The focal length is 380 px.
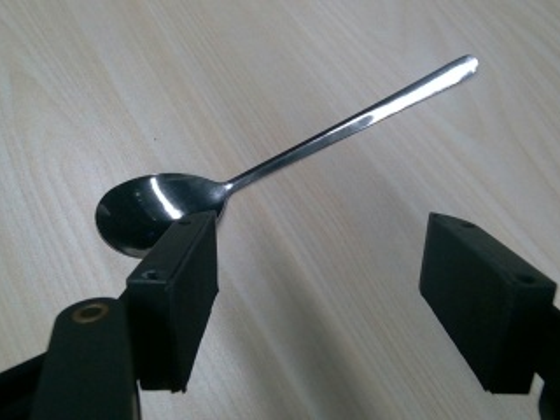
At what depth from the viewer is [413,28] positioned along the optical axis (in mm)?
188

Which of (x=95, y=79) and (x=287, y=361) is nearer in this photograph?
(x=287, y=361)

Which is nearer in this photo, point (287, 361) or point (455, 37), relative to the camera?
point (287, 361)

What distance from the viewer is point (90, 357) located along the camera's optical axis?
0.056 m

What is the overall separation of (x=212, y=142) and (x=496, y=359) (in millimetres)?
137

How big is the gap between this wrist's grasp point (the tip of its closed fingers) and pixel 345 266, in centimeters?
5.4

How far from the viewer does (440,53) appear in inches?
7.30

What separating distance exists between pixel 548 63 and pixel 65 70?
0.234 m

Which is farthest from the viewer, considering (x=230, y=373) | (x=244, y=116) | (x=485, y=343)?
(x=244, y=116)

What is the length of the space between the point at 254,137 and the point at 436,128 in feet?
0.278

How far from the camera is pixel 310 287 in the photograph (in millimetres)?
158

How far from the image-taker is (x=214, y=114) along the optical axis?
176 millimetres

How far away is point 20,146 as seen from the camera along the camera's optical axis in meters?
0.171

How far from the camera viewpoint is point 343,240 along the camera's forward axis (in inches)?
6.41

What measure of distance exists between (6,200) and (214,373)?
0.116 m

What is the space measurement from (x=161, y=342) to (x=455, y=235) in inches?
2.64

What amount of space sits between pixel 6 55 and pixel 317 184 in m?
0.161

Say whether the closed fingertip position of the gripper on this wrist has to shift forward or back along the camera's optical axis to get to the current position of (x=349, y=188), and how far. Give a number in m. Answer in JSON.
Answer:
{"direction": "forward", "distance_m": 0.056}

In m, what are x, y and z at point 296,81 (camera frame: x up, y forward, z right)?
(0.061, 0.180, 0.008)

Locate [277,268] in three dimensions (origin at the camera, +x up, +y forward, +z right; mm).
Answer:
(-25, 160, -1)

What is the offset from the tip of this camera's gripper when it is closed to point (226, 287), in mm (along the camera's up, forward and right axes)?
(-26, 45, -32)

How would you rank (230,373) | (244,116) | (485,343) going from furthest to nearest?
(244,116)
(230,373)
(485,343)

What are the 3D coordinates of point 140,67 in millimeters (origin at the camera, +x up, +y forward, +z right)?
(68, 181, -66)

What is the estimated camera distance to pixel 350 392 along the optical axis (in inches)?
5.84

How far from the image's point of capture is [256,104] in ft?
0.582

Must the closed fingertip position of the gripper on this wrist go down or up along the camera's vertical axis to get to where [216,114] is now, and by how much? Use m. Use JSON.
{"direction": "up", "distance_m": 0.050}

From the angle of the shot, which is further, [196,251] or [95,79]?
[95,79]
